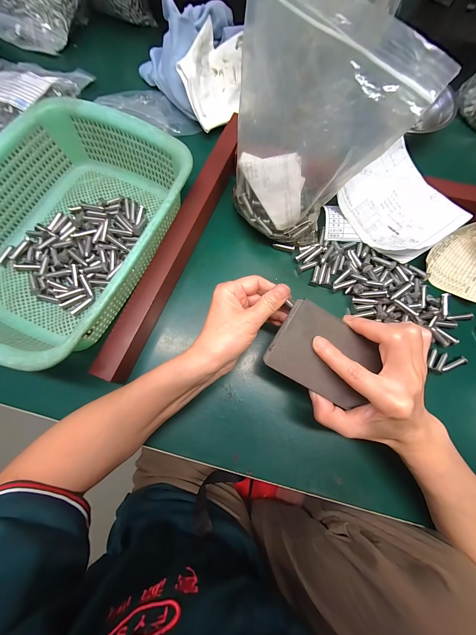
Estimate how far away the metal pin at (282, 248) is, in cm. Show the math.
Edge pixels: (272, 246), (294, 250)
True span ≈ 3.1 cm
Apparent span = √((294 - 272)² + (250 - 246)²) = 22 px
Focal length ≈ 230 px
Depth = focal length · true span / apparent span = 230 · 3.1 / 22 = 32.4 cm
